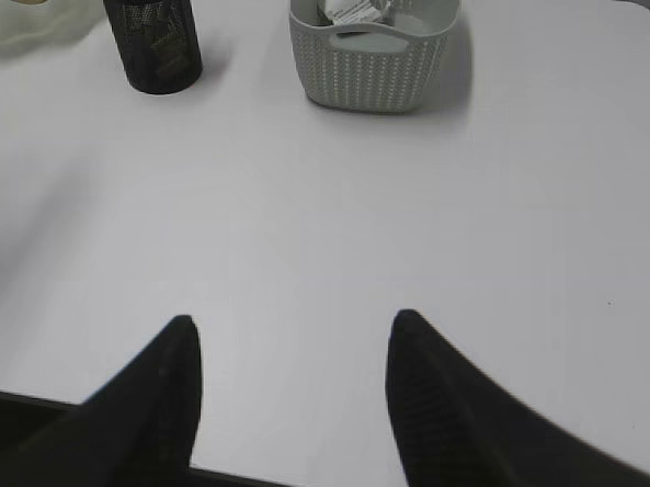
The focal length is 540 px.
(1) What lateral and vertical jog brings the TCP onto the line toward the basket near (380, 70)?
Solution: Right: 8.0 centimetres, then up: 1.6 centimetres
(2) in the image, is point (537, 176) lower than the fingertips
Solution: No
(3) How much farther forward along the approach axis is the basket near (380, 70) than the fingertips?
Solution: Roughly 38.5 centimetres
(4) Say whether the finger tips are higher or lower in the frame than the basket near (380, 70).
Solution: Lower
